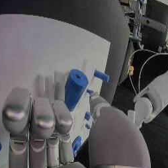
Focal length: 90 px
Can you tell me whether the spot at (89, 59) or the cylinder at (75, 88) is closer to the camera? The cylinder at (75, 88).
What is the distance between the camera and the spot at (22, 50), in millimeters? 94 millimeters.
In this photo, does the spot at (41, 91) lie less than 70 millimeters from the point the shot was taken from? No.
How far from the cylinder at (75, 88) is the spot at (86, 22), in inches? 5.0 inches.
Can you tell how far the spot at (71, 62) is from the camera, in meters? 0.178 meters.
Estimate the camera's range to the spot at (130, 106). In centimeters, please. 180.6 centimeters.
